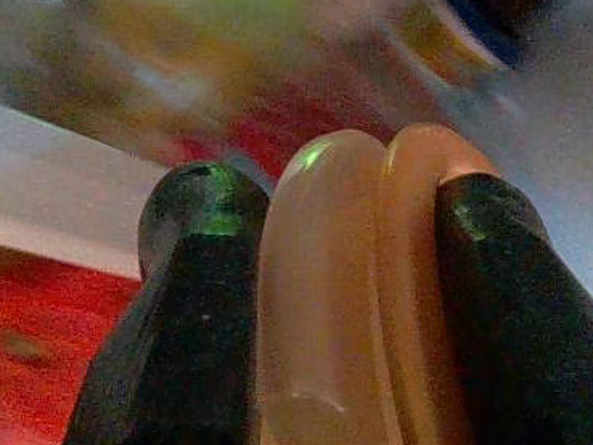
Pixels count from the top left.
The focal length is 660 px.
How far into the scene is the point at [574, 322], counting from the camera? 63 millimeters.
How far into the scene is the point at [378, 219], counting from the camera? 84 millimeters.
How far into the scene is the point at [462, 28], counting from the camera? 433 millimeters.
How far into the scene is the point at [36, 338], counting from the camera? 303 millimeters.
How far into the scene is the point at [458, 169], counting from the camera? 97 millimeters.
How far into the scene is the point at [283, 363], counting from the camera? 73 millimeters.
